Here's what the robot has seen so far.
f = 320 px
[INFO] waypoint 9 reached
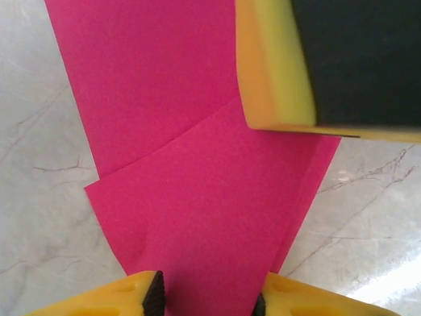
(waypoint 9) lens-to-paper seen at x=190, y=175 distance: 9.2 centimeters
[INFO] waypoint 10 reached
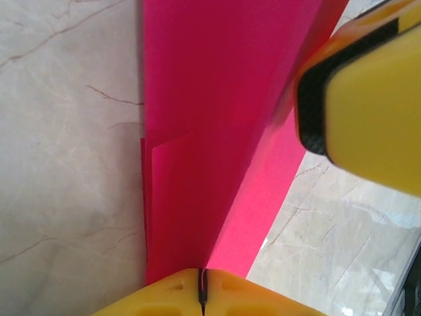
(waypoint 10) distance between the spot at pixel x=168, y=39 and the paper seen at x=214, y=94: 1.8 centimeters
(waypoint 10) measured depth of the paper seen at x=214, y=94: 8.3 centimeters
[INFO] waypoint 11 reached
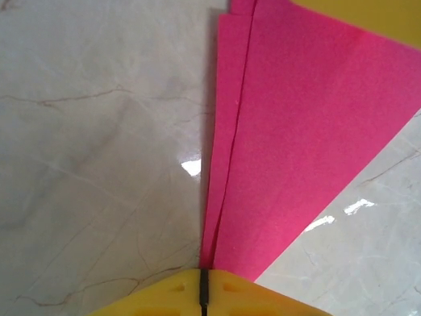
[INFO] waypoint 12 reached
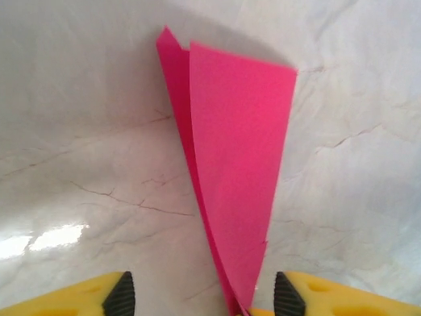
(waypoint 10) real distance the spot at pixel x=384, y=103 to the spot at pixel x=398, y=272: 31.8 centimeters
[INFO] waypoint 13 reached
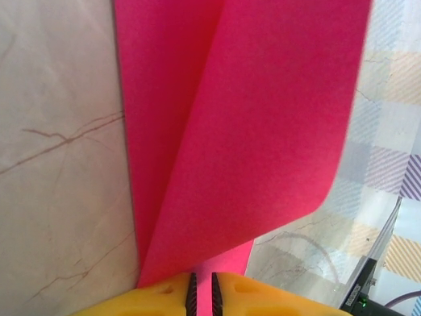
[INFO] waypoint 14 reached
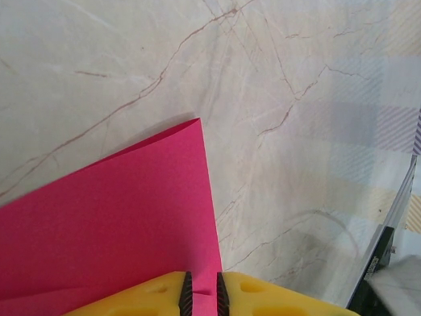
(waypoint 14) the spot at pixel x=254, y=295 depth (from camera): 7.2 centimeters
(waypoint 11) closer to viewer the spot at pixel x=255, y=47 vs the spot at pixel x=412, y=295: the spot at pixel x=255, y=47
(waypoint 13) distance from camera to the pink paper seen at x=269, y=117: 7.2 centimeters
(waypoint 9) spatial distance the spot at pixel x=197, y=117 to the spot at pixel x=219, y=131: 2.2 centimeters
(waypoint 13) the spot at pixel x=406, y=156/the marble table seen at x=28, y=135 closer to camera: the marble table seen at x=28, y=135
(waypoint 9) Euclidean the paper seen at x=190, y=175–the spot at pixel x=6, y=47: 8.7 centimeters
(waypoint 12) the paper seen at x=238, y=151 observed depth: 15.8 centimeters
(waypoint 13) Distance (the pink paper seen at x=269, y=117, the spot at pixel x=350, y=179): 18.9 centimeters
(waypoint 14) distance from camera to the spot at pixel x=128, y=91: 7.1 centimeters
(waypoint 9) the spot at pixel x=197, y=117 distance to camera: 10.7 centimeters
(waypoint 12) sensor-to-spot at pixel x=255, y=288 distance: 20.0 centimeters
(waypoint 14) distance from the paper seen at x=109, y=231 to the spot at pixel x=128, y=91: 3.2 centimeters
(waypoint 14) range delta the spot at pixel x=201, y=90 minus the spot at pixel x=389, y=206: -34.6 centimeters
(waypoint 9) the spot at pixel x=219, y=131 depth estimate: 8.7 centimeters
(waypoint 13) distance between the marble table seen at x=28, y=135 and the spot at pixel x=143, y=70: 2.5 centimeters
